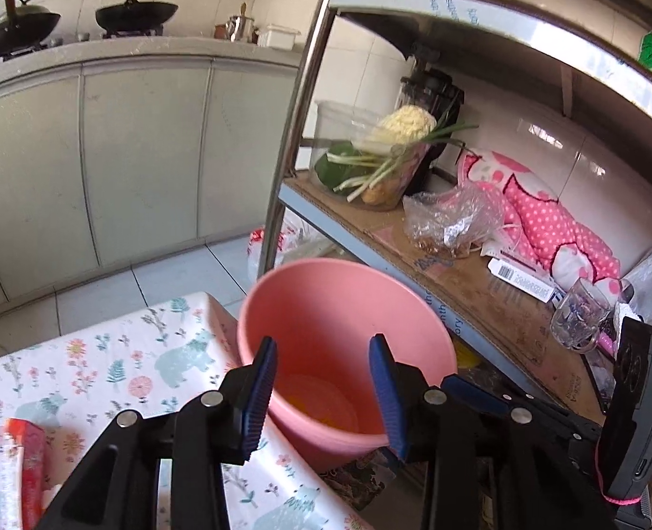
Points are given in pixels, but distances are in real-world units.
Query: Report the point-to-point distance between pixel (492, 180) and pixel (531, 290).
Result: About 26.6 cm.
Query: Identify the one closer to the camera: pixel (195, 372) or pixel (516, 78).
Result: Pixel (195, 372).
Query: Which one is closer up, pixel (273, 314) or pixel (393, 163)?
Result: Pixel (273, 314).
